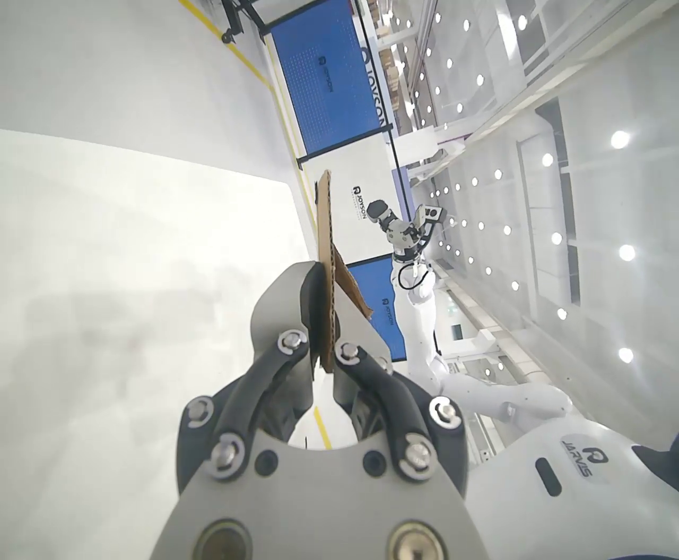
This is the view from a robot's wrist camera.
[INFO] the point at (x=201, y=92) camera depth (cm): 150
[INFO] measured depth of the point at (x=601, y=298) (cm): 356
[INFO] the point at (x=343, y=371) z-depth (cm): 8
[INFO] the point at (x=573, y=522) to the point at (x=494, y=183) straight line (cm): 636
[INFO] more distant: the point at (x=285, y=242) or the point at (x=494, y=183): point at (x=494, y=183)
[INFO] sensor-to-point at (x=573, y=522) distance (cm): 30
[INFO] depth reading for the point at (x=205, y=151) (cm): 143
